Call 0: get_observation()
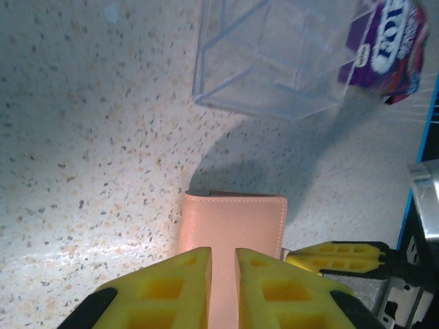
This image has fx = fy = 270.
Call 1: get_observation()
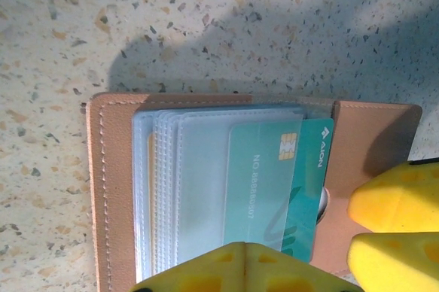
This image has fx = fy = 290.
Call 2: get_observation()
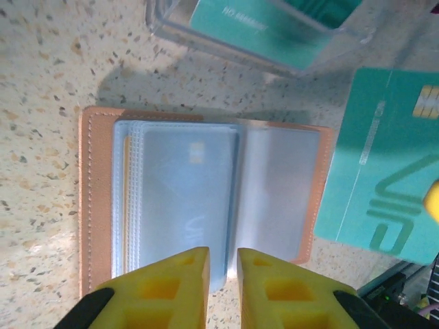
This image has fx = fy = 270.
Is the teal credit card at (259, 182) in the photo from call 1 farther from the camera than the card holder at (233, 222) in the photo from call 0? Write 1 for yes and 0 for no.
0
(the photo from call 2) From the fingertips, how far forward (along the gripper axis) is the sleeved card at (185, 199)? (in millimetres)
40
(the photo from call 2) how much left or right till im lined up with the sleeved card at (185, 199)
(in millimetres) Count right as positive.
-18
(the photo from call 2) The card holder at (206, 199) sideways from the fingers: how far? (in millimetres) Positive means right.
-9
